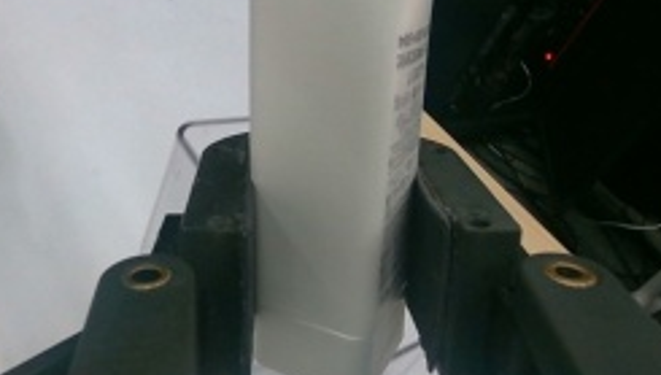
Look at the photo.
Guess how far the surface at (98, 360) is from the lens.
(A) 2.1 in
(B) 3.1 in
(A)
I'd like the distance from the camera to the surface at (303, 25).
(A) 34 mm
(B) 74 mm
(B)
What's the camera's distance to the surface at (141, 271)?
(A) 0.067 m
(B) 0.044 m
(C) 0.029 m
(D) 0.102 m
(A)
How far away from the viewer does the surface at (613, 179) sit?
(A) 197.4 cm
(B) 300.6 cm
(A)
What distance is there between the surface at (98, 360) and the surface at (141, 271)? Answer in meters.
0.015 m
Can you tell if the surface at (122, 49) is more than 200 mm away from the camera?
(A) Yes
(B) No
(A)
